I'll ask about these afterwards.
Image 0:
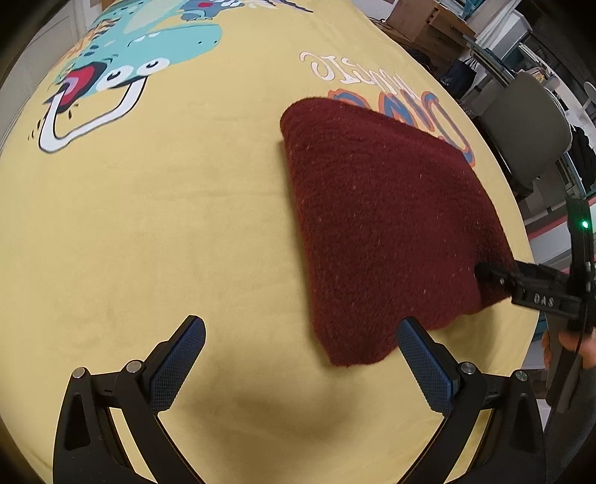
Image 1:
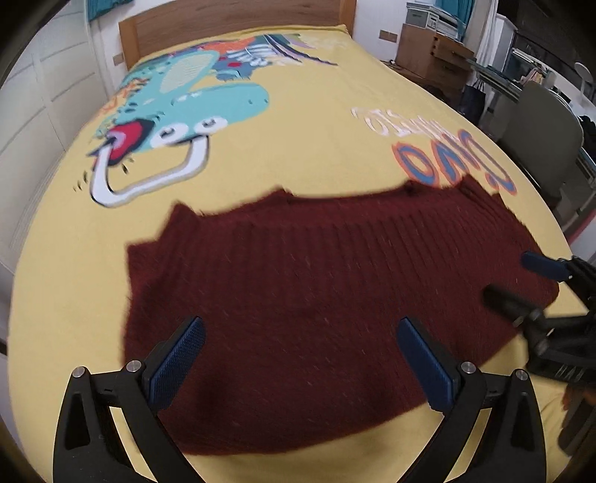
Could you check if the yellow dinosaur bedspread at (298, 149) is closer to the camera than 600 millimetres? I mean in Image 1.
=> Yes.
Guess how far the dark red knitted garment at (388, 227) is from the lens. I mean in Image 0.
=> ~168 millimetres.
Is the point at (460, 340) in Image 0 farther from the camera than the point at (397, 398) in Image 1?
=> Yes.
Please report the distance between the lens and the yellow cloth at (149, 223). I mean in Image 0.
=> ~183 millimetres.
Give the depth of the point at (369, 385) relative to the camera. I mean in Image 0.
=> ~196 millimetres.
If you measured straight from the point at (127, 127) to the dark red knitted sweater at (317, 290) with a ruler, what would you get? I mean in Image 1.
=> ~586 millimetres.
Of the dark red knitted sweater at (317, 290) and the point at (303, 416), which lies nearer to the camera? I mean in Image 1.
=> The point at (303, 416).
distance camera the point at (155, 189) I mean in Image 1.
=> ~272 millimetres.
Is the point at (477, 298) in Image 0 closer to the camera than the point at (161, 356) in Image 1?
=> No.
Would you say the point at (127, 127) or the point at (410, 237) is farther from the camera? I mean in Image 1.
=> The point at (127, 127).
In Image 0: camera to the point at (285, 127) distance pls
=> ~190 millimetres.
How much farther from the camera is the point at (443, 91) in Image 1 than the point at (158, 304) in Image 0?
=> 999 millimetres.
